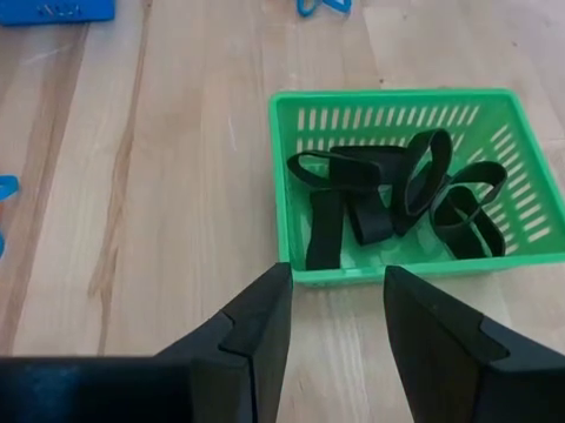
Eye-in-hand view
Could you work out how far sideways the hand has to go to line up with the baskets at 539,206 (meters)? Roughly 0.118 meters right.
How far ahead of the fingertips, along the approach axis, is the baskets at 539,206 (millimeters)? Around 101 millimeters to go.
